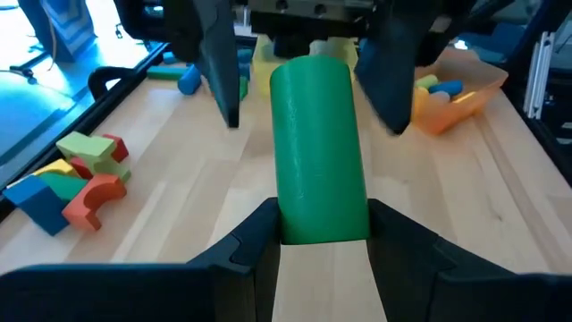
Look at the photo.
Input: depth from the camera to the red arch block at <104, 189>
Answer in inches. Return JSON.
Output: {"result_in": 13.5}
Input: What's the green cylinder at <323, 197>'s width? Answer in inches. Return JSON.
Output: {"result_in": 1.1}
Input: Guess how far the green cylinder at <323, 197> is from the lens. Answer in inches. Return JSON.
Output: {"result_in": 3.4}
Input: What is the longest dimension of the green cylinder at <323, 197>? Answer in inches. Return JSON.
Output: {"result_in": 2.4}
